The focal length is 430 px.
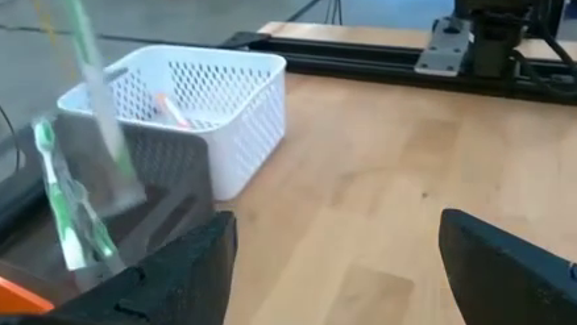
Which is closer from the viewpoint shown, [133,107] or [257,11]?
[133,107]

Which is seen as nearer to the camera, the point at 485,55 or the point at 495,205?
the point at 495,205

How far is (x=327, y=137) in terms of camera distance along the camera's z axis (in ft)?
1.51

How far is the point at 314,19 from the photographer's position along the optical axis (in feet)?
10.43

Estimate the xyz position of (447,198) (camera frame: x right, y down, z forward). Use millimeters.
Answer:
(137, 31, 366)

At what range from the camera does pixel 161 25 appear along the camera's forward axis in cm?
346.0

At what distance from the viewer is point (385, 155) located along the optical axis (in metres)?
0.42

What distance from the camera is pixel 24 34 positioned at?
11.938 feet

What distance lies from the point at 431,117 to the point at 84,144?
1.171 ft

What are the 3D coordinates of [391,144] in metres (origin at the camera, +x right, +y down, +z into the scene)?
(0.107, -0.019, 0.438)

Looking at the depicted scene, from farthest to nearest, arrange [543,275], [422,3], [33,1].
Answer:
1. [33,1]
2. [422,3]
3. [543,275]

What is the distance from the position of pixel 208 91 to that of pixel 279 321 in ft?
0.96

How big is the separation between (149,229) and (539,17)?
440 millimetres

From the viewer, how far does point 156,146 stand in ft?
1.20

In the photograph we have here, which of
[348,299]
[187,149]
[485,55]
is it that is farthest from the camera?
[485,55]

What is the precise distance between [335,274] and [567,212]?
0.637ft

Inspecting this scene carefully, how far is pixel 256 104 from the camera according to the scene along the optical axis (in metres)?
0.38

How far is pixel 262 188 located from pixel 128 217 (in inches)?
4.97

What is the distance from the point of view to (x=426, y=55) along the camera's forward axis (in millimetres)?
534

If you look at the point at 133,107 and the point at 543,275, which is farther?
the point at 133,107

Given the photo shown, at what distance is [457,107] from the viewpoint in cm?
47.9

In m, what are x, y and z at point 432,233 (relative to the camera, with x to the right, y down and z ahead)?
(0.114, 0.056, 0.338)

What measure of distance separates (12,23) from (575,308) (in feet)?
15.83
